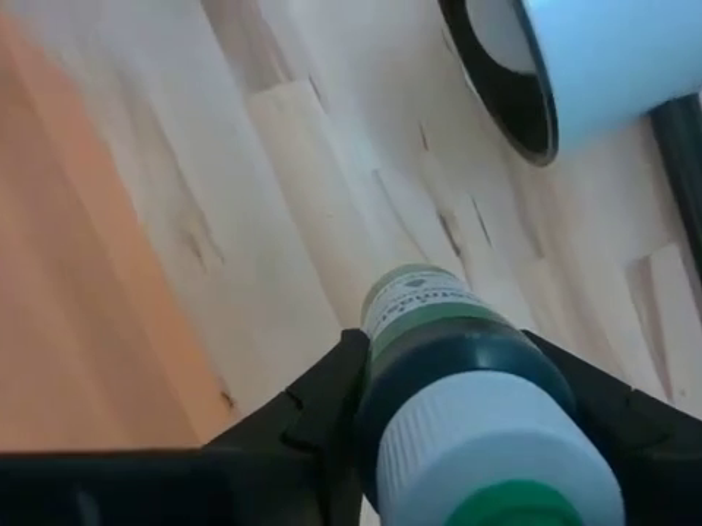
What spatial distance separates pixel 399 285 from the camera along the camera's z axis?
0.115 metres

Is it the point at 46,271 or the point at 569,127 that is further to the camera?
the point at 46,271

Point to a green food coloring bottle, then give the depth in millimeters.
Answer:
[461, 366], 73 millimeters

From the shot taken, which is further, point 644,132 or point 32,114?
point 644,132

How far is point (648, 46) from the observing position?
0.137 m

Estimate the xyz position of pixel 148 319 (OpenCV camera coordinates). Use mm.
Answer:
(-108, 30, 267)

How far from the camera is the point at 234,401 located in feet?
0.896

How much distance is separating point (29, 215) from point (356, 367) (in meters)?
0.243

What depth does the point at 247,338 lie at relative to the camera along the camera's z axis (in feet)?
0.890

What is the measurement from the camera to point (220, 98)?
0.859 feet

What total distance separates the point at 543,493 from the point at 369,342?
50 millimetres

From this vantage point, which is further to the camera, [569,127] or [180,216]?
[180,216]

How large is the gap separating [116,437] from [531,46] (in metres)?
0.275

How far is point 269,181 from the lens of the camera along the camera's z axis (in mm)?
266

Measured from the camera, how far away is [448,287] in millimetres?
107

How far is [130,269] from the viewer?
264 mm

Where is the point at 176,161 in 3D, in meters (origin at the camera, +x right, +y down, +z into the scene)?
(-0.092, -0.054, 0.262)

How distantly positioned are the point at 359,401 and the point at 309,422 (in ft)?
0.052
